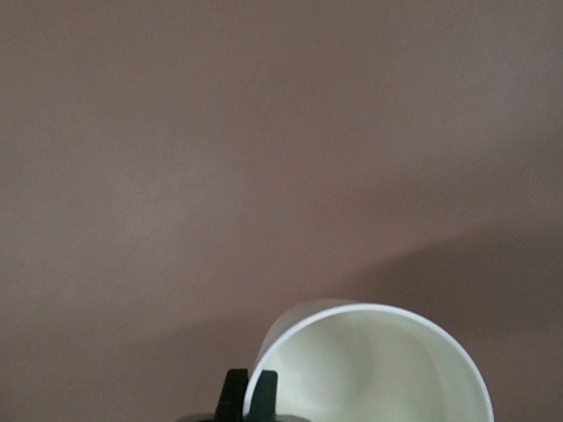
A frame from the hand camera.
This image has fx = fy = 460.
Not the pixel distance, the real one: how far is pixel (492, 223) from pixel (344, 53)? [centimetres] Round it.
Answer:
16
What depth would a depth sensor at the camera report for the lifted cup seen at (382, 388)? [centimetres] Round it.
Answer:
20
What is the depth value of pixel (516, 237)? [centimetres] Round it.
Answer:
31
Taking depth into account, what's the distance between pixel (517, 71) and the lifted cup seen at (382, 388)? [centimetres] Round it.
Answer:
24
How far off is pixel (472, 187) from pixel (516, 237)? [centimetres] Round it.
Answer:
5
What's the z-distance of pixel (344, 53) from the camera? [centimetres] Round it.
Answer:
32
